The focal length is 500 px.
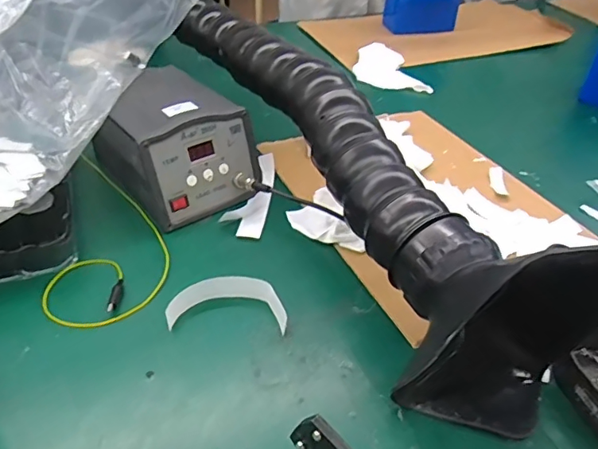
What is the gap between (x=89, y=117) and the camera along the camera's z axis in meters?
0.519

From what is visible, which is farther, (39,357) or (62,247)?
(62,247)

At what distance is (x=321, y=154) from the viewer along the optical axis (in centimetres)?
48.3

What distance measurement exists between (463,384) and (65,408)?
11.76 inches

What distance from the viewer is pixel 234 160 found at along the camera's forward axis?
55.3cm

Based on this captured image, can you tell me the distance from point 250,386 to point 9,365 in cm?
19.0

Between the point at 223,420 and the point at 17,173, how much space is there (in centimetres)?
30.0

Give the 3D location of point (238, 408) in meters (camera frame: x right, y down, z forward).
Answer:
(-0.045, 0.137, 0.375)

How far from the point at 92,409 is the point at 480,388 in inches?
11.50

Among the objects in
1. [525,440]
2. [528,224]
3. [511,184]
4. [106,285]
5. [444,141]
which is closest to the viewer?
[525,440]

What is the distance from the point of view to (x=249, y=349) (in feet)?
1.362

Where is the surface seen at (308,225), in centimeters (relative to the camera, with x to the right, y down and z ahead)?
(1.0, 0.1, 53.6)

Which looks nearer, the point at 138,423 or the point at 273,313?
the point at 138,423

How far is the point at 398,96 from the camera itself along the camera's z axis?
0.820 meters

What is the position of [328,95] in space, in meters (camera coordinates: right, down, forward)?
(0.030, -0.128, 0.499)

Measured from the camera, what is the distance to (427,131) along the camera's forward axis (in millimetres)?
691

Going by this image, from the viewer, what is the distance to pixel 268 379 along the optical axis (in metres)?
0.394

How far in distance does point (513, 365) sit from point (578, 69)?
72.6 centimetres

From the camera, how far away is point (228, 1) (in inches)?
96.69

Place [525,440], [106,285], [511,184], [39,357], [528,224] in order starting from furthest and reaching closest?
[511,184] → [528,224] → [106,285] → [39,357] → [525,440]

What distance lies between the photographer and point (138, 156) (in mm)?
502

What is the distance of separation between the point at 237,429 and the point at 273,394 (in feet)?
0.121

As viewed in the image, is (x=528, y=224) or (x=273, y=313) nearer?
(x=273, y=313)
